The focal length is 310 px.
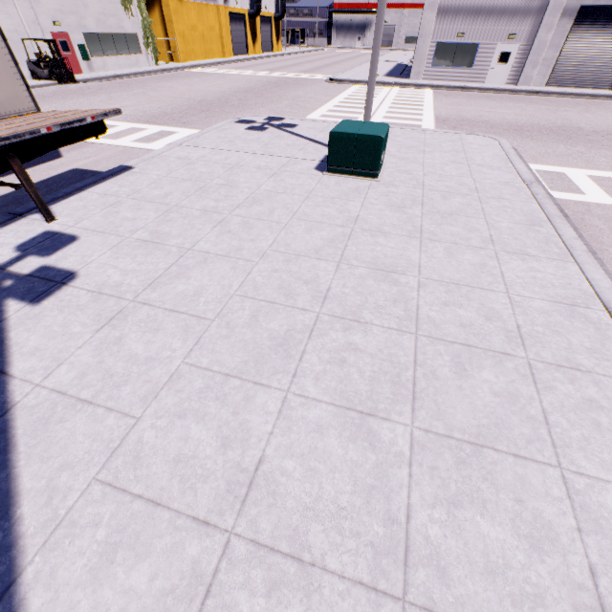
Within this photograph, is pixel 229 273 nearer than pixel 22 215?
Yes

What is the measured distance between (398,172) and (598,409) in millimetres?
6940

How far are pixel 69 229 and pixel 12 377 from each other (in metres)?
3.42

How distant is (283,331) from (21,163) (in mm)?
5551

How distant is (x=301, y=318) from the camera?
13.0 feet

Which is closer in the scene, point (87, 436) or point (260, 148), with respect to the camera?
point (87, 436)

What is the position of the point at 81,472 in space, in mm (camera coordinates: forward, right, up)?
(2564, -1879, -1398)

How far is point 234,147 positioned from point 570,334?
967cm

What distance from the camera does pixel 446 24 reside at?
74.0 ft

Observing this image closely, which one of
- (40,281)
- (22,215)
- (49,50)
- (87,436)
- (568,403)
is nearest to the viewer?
(87,436)

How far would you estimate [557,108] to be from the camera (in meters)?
17.8

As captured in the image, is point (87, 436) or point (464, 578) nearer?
point (464, 578)

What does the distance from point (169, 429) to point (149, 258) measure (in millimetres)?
3131

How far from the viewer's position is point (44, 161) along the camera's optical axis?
9.21 m

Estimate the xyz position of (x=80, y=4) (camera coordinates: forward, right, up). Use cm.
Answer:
(2248, -1655, 2217)

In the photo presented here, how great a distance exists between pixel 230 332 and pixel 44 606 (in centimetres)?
253

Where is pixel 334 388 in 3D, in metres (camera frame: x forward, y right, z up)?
(3.20, 0.29, -0.86)

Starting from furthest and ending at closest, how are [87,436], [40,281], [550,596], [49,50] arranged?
[49,50], [40,281], [87,436], [550,596]

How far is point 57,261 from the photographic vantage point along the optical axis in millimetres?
4848

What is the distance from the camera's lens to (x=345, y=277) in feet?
15.3

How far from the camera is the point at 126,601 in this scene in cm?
198

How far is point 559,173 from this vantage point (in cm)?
923

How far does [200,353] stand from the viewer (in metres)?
3.51
